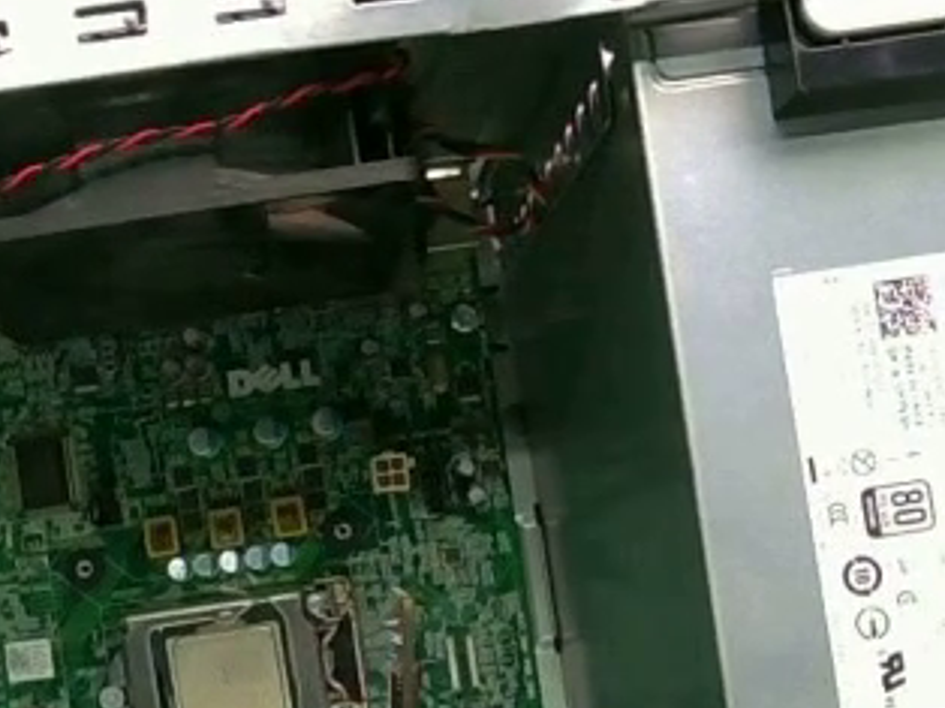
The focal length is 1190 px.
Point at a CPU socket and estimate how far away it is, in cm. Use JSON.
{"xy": [248, 685], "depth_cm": 33.8}
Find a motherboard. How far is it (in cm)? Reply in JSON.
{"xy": [79, 631], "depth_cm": 34.4}
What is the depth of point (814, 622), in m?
0.203
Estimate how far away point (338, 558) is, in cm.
34.3
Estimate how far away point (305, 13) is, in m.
0.189
